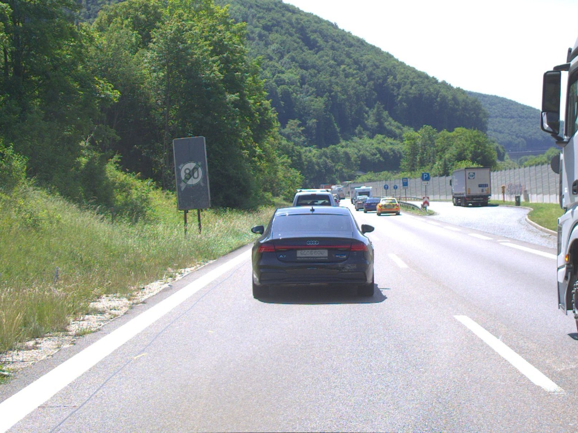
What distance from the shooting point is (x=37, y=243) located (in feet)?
86.7

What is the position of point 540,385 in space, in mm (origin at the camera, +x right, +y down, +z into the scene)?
(2082, 1389, 10251)

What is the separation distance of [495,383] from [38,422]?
388cm

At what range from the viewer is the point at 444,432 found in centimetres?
822

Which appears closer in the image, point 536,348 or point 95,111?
point 536,348

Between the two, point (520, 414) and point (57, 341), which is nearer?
point (520, 414)

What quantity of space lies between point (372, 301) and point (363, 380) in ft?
26.3

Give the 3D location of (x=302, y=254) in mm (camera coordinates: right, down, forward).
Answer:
(203, 554, 17992)

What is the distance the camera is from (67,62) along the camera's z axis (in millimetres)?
46856

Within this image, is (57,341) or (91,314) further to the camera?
(91,314)

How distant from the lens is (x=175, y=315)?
16.7m

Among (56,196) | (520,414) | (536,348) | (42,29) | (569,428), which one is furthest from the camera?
(42,29)

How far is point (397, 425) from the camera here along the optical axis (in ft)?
27.7

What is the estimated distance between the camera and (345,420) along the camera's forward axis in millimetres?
8669

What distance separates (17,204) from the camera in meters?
31.3

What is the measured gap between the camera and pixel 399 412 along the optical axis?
8.95 meters

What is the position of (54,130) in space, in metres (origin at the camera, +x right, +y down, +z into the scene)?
(-8.01, -2.93, 42.21)

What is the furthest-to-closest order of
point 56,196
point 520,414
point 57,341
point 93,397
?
point 56,196, point 57,341, point 93,397, point 520,414

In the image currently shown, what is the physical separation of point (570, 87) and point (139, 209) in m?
35.1

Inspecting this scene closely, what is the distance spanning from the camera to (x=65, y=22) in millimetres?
44967

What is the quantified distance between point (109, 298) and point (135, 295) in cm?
96

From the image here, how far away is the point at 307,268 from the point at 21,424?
964 cm

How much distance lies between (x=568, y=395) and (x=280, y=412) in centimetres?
242
